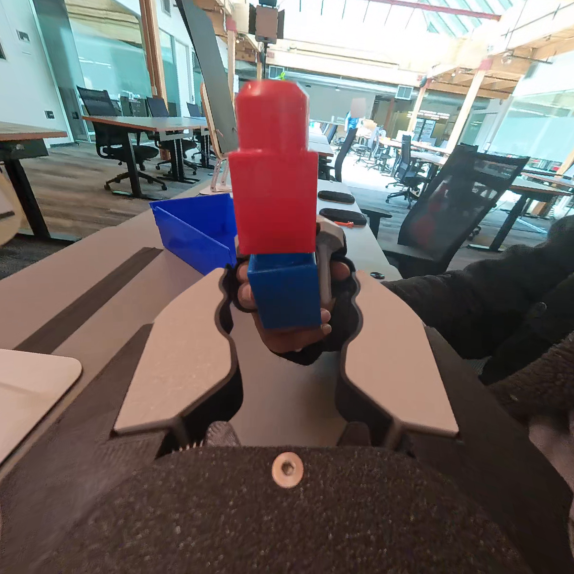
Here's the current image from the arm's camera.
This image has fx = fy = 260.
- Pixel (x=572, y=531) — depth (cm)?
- 22.8cm
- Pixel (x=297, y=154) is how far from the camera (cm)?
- 9.3cm
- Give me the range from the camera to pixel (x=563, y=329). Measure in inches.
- 10.7in
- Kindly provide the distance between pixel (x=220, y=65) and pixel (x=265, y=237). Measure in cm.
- 129.4cm
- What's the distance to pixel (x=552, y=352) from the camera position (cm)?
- 26.7cm
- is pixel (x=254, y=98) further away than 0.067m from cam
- yes
